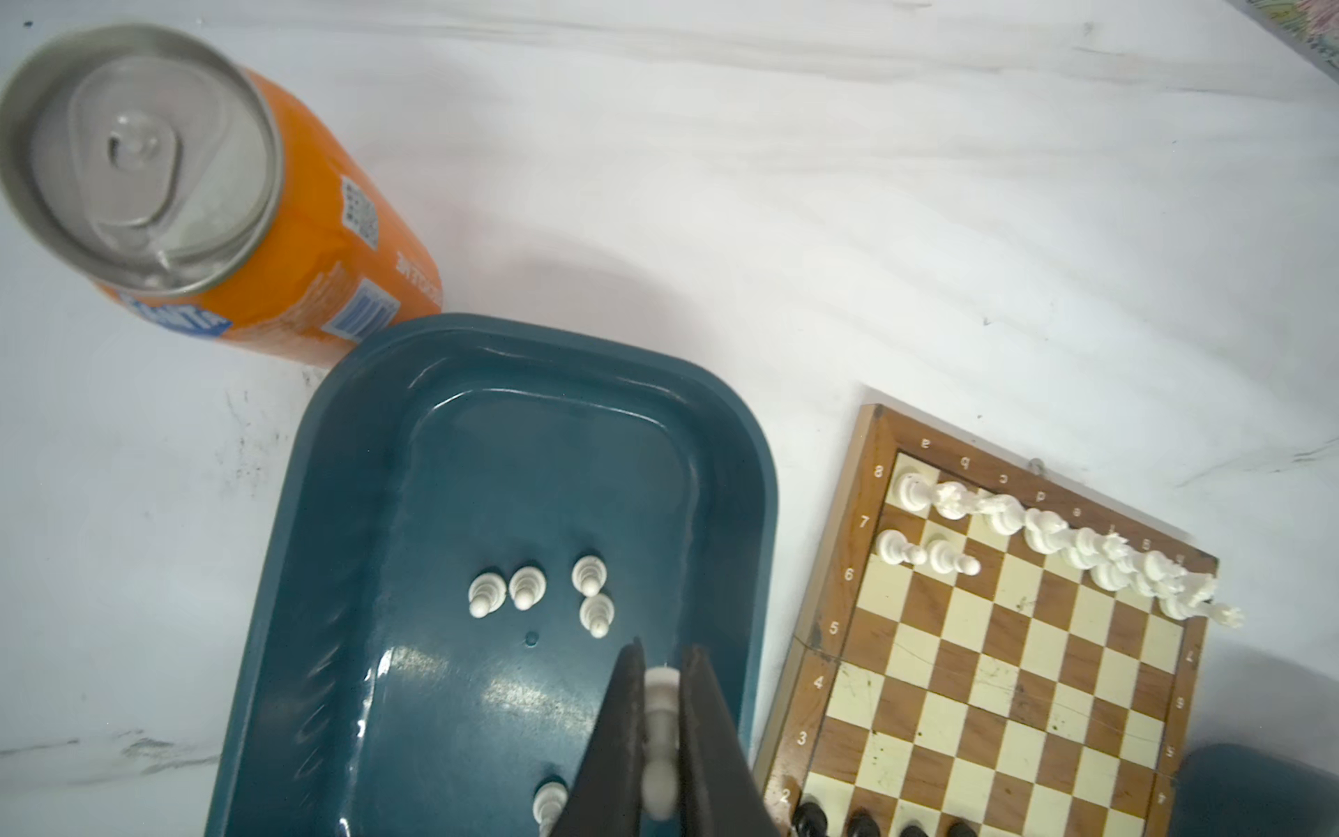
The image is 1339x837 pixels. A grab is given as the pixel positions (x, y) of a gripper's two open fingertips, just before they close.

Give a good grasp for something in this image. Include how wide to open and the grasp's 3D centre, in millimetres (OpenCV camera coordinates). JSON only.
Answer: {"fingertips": [[865, 526], [922, 574]], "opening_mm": 39, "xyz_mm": [115, 67, 234]}

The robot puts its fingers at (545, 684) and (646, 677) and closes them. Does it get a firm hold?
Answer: No

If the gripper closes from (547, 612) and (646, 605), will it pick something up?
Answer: Yes

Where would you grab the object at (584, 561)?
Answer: [[587, 538], [599, 646]]

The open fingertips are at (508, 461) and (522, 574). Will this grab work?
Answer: No

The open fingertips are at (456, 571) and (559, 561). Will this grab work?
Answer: No

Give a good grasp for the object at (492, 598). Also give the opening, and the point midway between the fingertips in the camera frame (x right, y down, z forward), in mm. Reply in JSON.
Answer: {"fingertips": [[506, 634], [511, 543]], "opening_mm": 37, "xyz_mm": [-70, 77, 213]}

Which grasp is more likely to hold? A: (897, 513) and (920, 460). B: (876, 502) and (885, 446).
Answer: A

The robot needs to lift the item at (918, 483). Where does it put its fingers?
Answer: [[951, 534], [962, 471]]

